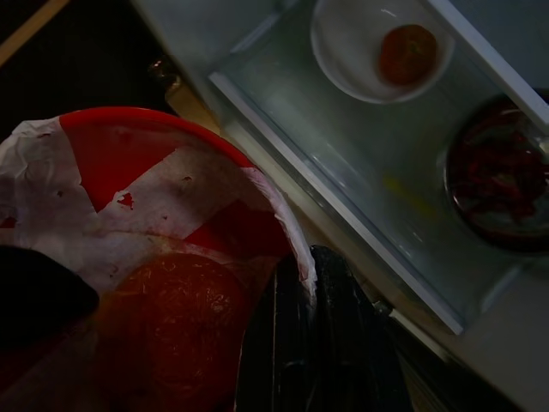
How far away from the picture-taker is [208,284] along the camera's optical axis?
0.437ft

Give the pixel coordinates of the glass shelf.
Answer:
(360, 188)

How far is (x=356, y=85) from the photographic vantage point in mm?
360

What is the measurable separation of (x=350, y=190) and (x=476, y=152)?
0.446 ft

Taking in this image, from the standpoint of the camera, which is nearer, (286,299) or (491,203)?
(286,299)

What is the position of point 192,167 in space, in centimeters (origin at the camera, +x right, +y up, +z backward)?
(-2.8, 1.1, -11.8)

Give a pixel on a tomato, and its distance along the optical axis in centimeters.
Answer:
[171, 322], 13.0 centimeters

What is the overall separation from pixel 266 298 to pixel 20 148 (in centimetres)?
8.3

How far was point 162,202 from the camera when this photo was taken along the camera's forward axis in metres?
0.132

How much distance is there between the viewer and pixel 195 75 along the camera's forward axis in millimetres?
395

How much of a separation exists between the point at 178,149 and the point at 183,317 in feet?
0.209

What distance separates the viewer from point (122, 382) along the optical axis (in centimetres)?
12.9

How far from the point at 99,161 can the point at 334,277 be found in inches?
3.43

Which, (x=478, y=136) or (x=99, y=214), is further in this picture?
(x=478, y=136)

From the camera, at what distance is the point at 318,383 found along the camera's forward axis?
6.6 cm

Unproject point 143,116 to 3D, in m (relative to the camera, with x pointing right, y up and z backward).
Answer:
(-0.036, 0.023, -0.095)

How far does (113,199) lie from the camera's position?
13.0 cm

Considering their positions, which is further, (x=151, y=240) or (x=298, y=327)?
(x=151, y=240)

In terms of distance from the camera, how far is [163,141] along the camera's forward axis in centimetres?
10.9
